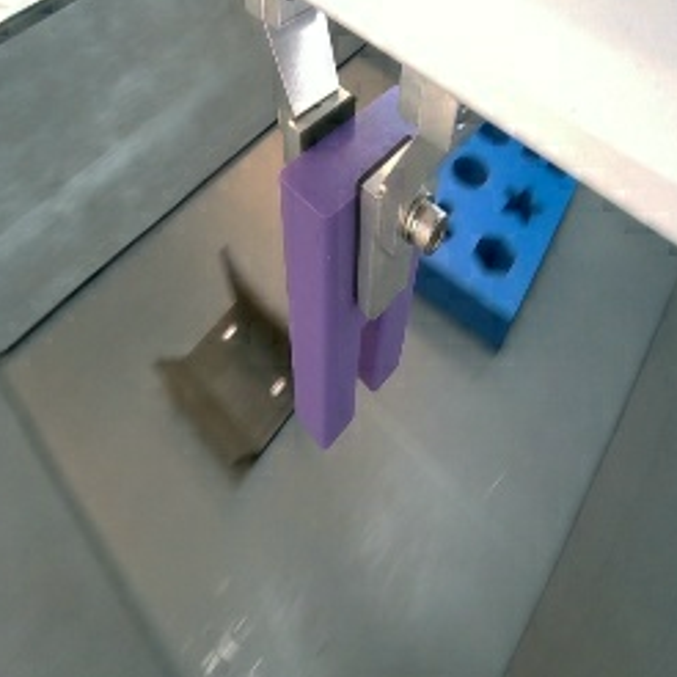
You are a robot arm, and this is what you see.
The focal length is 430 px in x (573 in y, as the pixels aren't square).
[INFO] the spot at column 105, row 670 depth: 31.4 centimetres
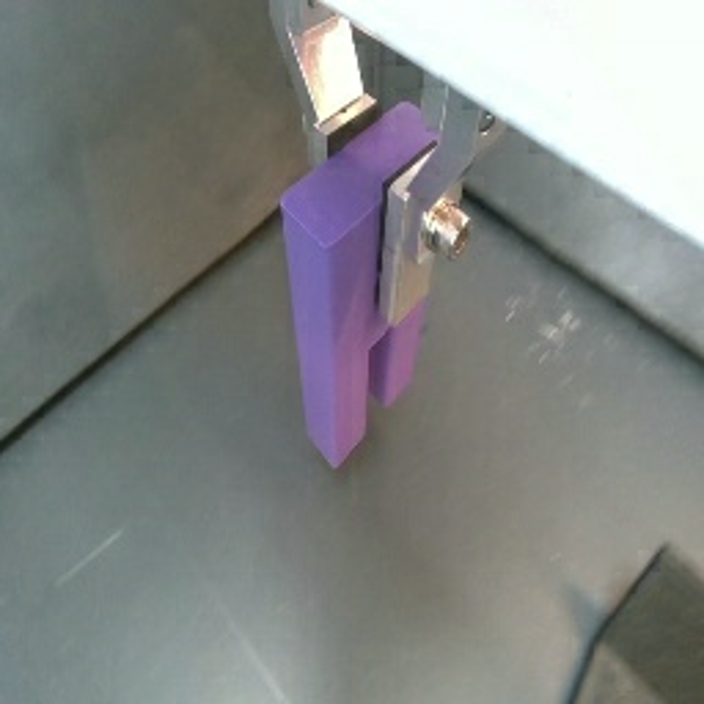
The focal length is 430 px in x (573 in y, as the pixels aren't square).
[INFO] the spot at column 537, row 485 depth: 21.6 centimetres
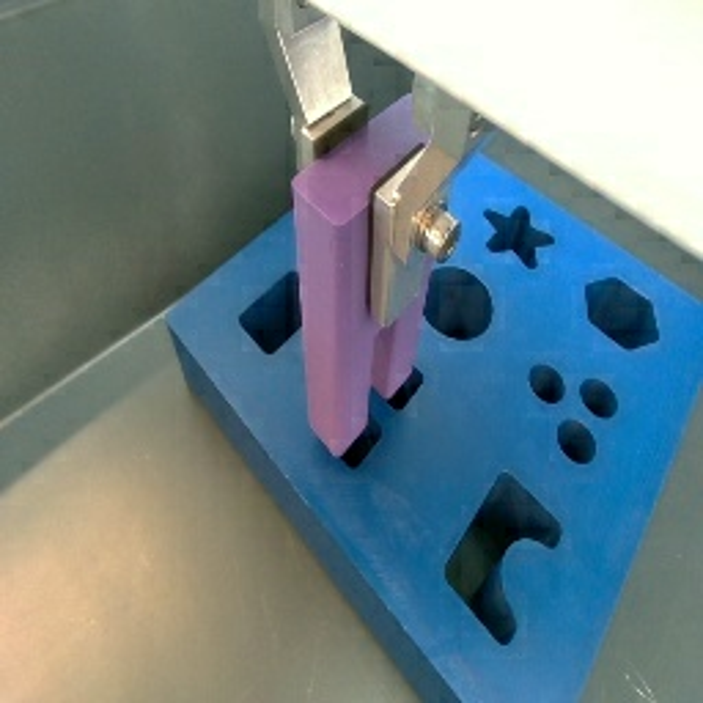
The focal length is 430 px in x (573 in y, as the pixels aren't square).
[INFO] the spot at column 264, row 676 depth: 19.9 centimetres
